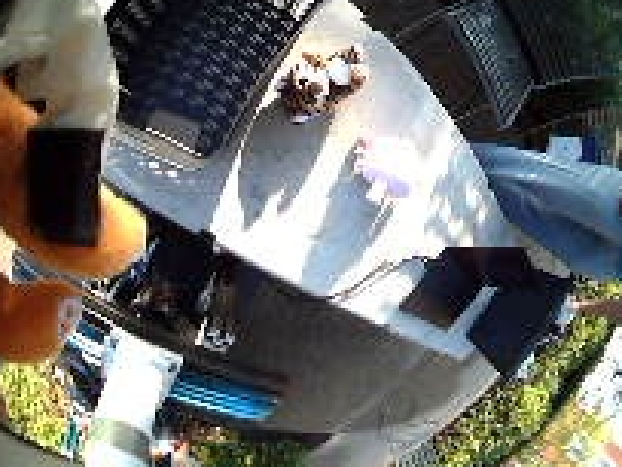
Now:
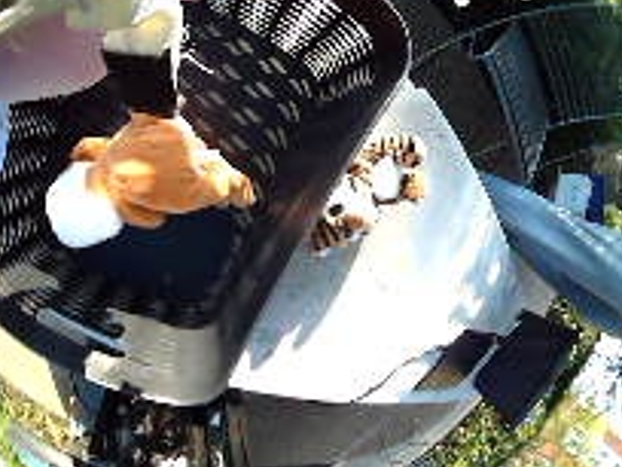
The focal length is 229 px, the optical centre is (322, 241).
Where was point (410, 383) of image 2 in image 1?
[395, 295]
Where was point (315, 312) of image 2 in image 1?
[296, 178]
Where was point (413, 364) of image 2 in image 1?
[394, 272]
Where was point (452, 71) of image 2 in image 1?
[440, 44]
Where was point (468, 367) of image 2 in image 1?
[458, 308]
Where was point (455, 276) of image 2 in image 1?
[426, 181]
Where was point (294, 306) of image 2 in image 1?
[277, 167]
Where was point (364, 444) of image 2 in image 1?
[363, 416]
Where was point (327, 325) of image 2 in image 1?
[306, 192]
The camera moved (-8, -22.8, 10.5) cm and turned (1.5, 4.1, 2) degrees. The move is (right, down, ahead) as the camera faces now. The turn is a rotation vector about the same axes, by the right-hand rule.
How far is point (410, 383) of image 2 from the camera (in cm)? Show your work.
In image 1: (395, 295)
Lens distortion: too large to triangulate
Depth ≈ 58.1 cm
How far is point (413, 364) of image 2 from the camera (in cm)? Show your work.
In image 1: (394, 272)
Lens distortion: too large to triangulate
Depth ≈ 54.3 cm
